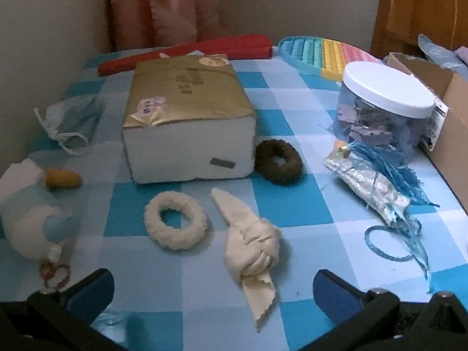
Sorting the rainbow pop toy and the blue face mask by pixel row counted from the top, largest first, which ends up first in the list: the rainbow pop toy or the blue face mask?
The blue face mask.

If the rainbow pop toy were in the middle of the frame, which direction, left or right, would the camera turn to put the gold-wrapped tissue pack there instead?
Left.

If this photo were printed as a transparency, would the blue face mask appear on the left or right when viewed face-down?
Right.

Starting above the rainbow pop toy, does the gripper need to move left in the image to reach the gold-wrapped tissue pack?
Yes.

